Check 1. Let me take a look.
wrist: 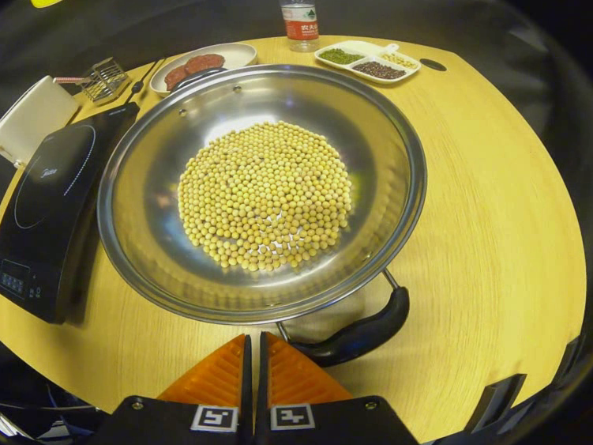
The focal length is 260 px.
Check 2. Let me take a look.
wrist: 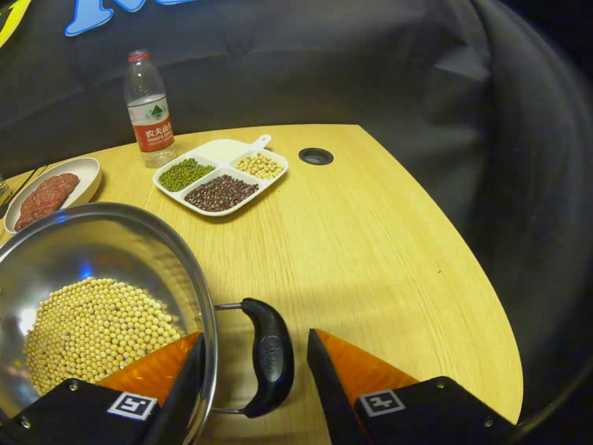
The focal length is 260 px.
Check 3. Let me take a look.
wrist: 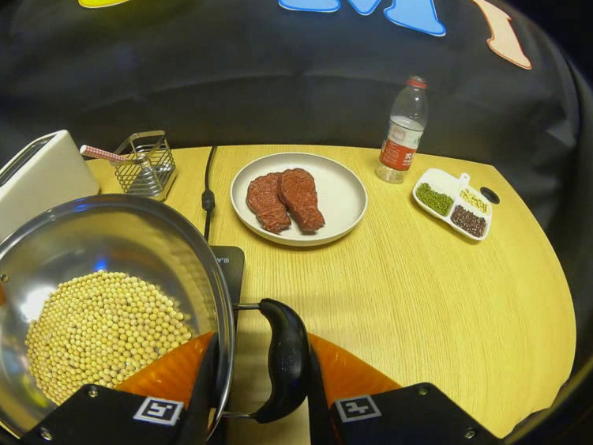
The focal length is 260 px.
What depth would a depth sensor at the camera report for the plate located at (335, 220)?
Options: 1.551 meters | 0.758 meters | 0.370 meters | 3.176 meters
0.370 meters
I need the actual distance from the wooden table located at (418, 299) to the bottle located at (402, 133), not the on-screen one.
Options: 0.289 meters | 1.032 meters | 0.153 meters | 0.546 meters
0.289 meters
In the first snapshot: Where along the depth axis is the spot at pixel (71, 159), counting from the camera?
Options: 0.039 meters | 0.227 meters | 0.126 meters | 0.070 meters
0.227 meters
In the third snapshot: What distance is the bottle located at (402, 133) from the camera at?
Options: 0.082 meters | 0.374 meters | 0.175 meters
0.374 meters
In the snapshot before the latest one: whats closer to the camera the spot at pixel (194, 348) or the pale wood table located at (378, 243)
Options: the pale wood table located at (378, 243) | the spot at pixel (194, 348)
the spot at pixel (194, 348)
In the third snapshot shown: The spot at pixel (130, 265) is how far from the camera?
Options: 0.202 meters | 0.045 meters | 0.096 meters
0.202 meters
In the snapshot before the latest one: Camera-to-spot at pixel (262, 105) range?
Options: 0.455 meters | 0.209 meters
0.455 meters
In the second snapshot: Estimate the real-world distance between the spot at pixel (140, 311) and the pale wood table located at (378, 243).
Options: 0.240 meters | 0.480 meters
0.240 meters
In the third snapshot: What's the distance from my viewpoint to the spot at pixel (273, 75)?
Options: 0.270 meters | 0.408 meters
0.408 meters
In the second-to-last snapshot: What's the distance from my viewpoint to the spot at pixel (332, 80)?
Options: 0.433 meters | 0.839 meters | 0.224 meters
0.433 meters
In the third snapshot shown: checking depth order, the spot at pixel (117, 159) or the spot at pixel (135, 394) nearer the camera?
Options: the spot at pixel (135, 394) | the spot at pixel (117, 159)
the spot at pixel (135, 394)
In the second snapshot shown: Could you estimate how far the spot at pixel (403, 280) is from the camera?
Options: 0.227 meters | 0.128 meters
0.227 meters
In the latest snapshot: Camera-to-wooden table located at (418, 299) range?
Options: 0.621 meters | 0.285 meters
0.285 meters
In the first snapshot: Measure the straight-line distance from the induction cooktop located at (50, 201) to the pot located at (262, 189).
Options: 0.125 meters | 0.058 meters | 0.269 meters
0.269 meters
